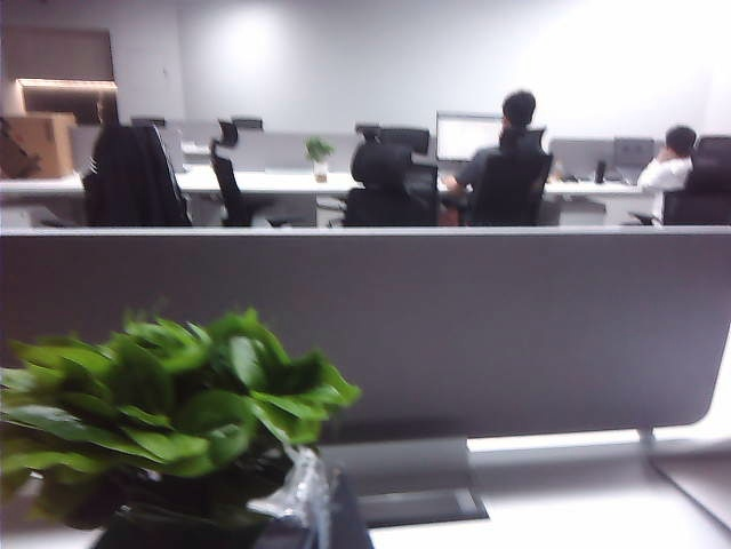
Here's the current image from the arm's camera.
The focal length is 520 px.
Pixel (x=239, y=261) sits 26 inches from the camera.
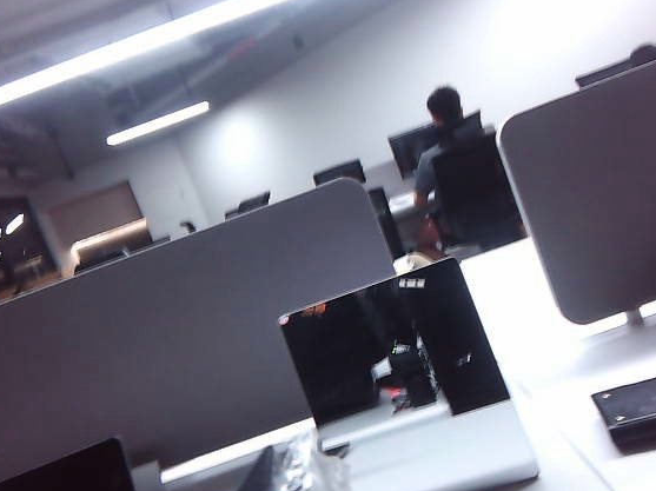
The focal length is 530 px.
Pixel (x=536, y=313) sits 38 inches from the camera.
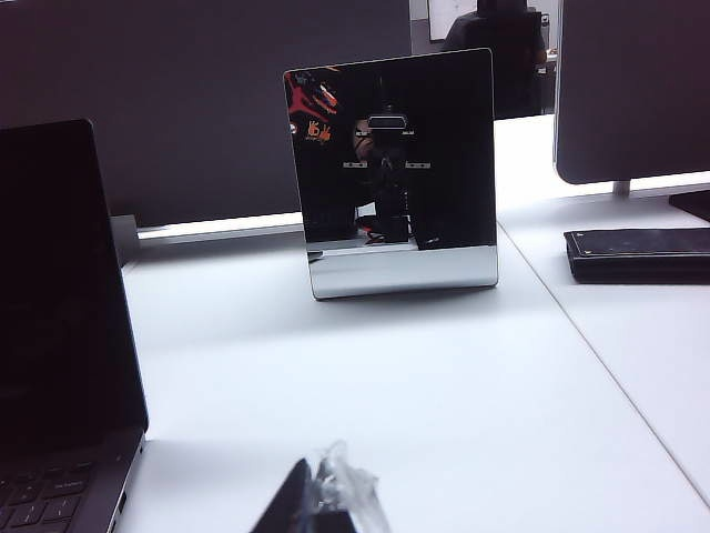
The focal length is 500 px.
Pixel (x=179, y=470) sits 13 inches from the camera.
